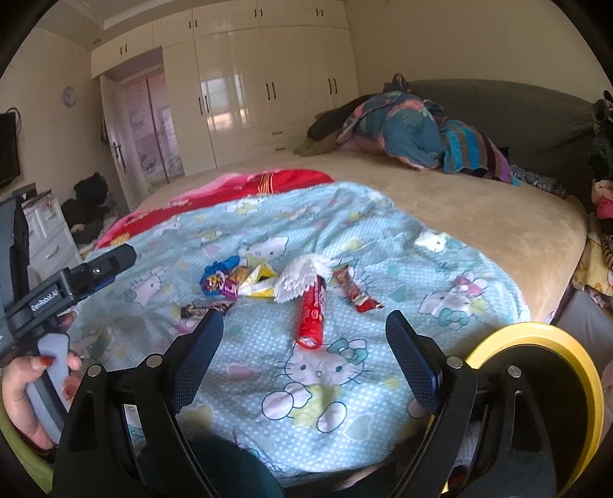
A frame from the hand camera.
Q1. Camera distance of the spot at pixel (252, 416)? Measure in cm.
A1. Roughly 17.8cm.

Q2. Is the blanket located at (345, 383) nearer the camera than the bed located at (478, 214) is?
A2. Yes.

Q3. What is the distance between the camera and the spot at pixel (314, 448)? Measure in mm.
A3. Roughly 164mm.

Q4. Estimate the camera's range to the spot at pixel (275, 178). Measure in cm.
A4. Roughly 77.4cm.

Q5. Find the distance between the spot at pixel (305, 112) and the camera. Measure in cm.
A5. Roughly 255.5cm.

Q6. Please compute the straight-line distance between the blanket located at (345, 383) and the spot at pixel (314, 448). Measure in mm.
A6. Roughly 74mm.

